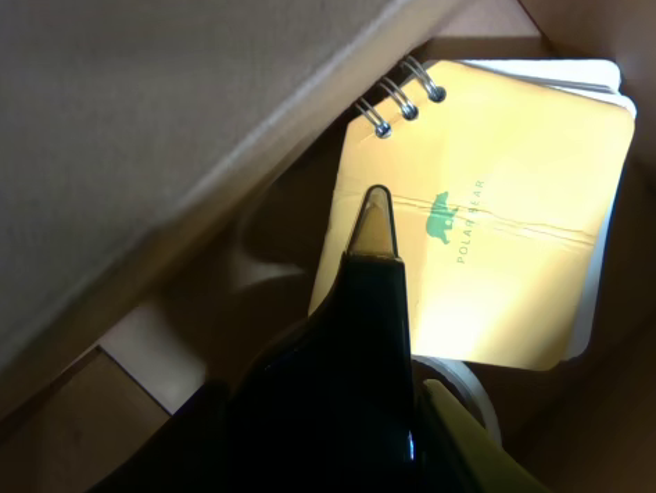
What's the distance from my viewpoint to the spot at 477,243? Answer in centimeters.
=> Around 13cm
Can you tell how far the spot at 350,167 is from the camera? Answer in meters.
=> Around 0.12m
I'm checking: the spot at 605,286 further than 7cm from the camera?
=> Yep
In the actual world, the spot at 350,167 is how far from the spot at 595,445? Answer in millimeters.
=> Around 118mm
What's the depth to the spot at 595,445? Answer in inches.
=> Around 6in
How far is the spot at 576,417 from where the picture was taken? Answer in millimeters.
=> Around 156mm
